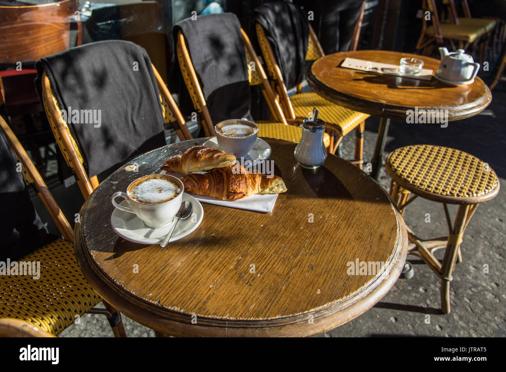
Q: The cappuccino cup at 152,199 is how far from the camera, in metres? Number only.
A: 0.806
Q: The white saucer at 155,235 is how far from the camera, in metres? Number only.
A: 0.833
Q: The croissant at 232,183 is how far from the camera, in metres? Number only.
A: 0.925
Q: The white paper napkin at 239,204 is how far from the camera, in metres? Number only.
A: 0.926
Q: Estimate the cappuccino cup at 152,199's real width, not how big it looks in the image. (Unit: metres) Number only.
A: 0.088
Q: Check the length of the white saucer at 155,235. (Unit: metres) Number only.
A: 0.147
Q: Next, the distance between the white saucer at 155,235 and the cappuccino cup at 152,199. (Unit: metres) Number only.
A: 0.067
